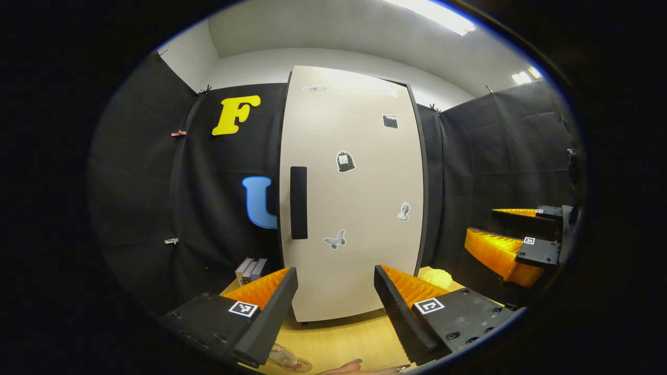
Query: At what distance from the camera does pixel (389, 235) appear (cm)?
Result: 38.1 centimeters from the camera.
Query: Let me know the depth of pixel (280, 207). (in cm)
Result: I'd estimate 34.9 centimeters.
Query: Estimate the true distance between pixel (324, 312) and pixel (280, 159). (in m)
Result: roughly 0.476 meters
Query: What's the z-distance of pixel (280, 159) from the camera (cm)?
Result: Around 35.6 centimeters.
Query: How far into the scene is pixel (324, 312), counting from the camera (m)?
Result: Maybe 0.346 meters.
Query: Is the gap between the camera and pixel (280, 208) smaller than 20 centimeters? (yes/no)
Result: no
